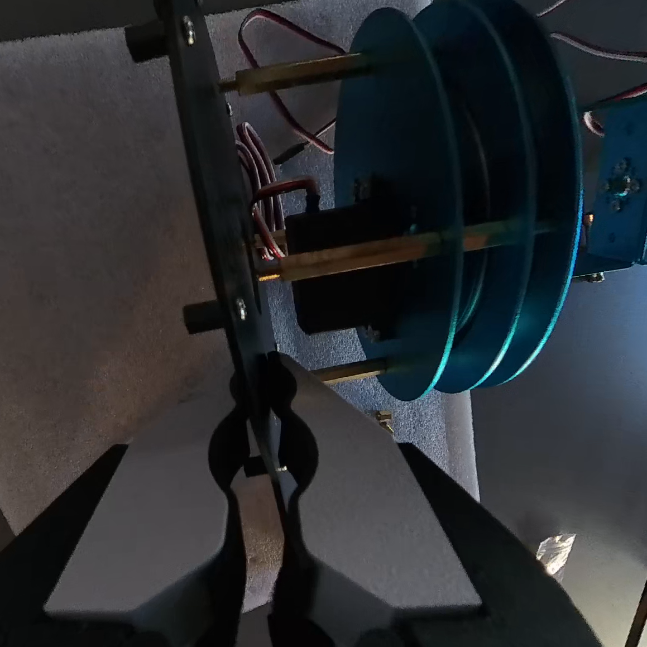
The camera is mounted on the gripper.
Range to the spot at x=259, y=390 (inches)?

4.4 in, roughly.

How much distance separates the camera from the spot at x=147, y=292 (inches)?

The spot at x=147, y=292 sits about 8.5 in away.

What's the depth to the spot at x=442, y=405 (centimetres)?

Its depth is about 30.0 cm.

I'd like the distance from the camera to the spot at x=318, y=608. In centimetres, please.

Somewhere near 6.5 cm.

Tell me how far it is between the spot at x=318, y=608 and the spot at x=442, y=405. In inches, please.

It comes to 9.7 in.

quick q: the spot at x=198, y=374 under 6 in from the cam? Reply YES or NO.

NO

